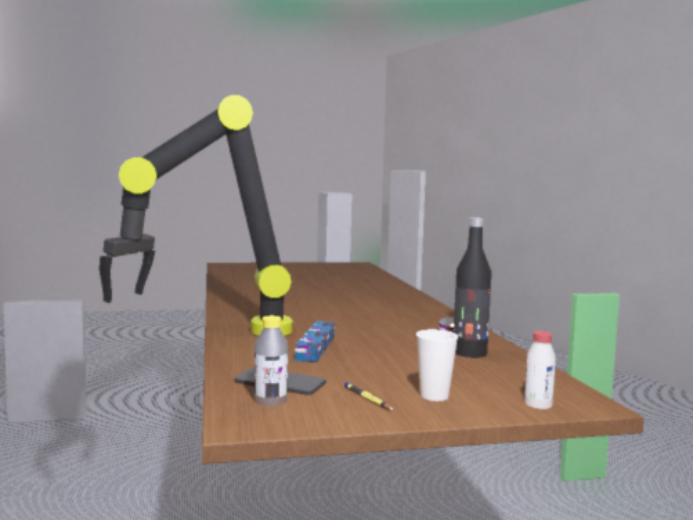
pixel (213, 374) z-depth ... 1.17 metres
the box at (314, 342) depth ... 1.28 metres
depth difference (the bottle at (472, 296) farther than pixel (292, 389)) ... 0.23 metres
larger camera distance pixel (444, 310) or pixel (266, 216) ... pixel (444, 310)
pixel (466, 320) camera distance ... 1.32 metres
